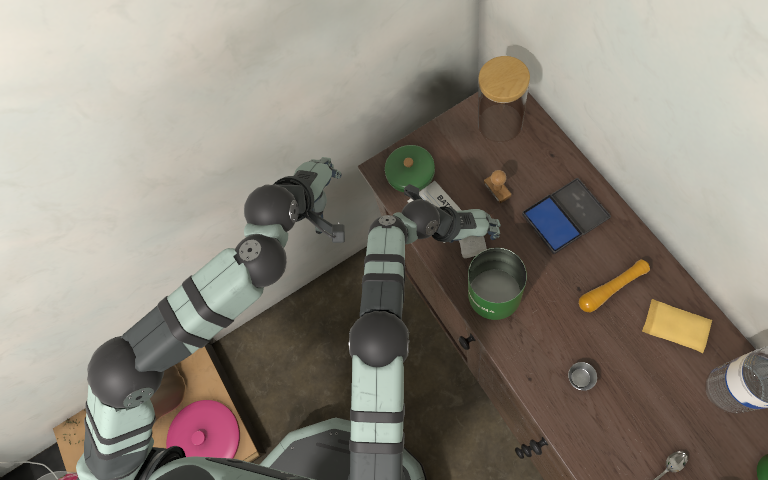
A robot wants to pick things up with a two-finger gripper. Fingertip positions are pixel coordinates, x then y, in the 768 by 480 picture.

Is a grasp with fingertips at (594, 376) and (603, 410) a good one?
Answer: No

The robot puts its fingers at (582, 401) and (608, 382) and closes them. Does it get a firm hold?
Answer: No

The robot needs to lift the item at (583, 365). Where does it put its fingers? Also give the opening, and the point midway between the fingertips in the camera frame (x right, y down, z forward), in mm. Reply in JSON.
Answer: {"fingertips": [[580, 360], [588, 393]], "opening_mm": 62, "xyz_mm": [380, 259, 1177]}

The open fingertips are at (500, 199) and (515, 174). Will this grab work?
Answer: No

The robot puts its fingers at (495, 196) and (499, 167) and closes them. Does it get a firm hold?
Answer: Yes

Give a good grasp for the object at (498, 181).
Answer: [[486, 181], [510, 182]]

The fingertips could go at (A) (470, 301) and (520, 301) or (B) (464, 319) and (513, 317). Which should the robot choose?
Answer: A

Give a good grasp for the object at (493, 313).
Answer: [[470, 300], [519, 304]]

